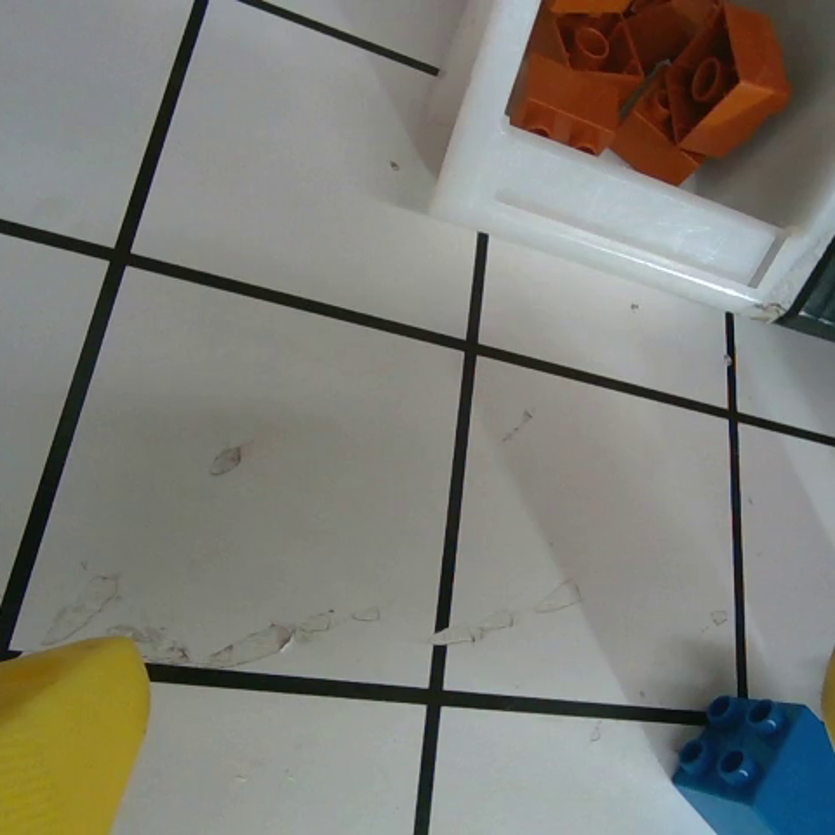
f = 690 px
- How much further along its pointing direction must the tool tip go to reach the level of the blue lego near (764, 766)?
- roughly 48 mm
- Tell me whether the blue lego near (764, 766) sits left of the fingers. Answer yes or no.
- no
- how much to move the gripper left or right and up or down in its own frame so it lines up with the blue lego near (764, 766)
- right 72 mm, down 83 mm
